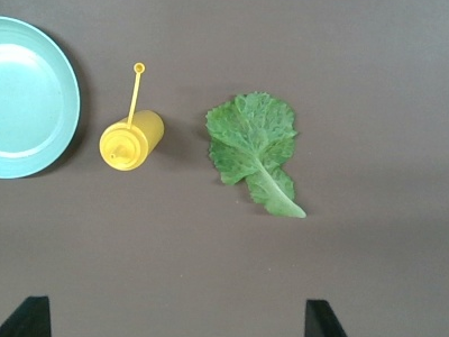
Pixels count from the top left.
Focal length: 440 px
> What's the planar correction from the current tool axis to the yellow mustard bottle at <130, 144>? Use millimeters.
left: 62 mm and up: 38 mm
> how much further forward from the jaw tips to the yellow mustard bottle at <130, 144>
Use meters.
about 0.253 m
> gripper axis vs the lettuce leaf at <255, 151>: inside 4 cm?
no
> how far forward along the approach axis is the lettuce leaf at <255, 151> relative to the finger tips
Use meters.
about 0.381 m
